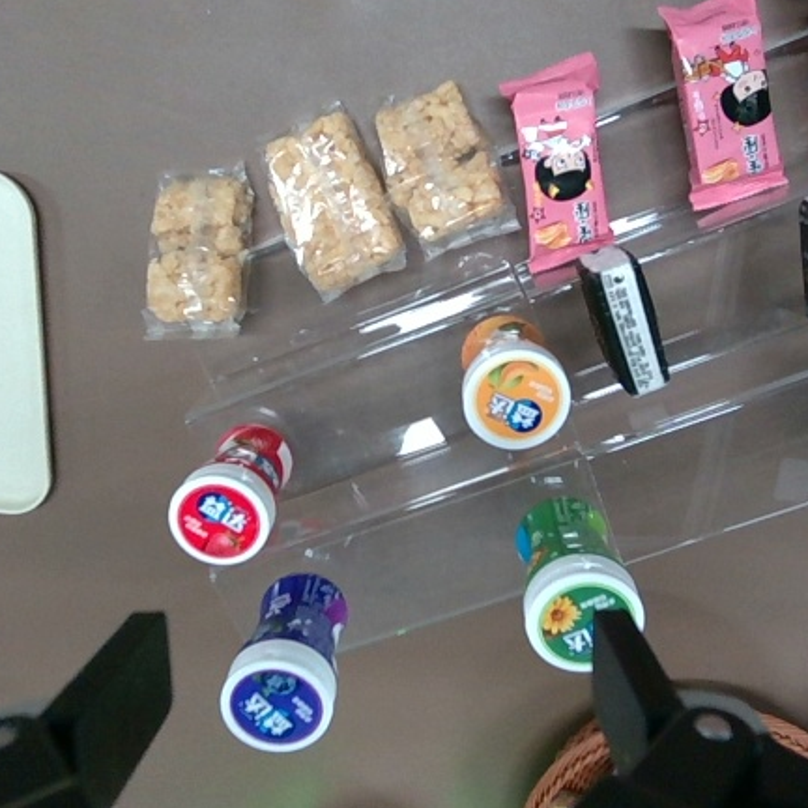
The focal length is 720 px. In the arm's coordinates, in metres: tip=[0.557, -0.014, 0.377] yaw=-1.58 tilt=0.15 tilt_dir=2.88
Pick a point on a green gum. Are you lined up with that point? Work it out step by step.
Green gum: pixel (578, 590)
Spot straight below the gripper: (440, 302)
Error right in the picture ~ 0.068 m
Error up in the picture ~ -0.094 m
Picture right, in the arm's axes = (cos(yaw), sin(yaw)) = (cos(-1.58), sin(-1.58)) = (-0.009, -1.000)
Picture up, in the arm's axes = (-sin(yaw), cos(yaw)) = (1.000, -0.009)
Move = error right * picture right + error up * picture up = 0.068 * (-0.009, -1.000) + (-0.094) * (1.000, -0.009) = (-0.095, -0.067) m
Goal = tip + move = (0.557, -0.014) + (-0.095, -0.067) = (0.462, -0.081) m
Distance to move = sqrt((-0.095)**2 + (-0.067)**2) = 0.116 m
Lined up (within 0.02 m)? 0.116 >= 0.02, so no
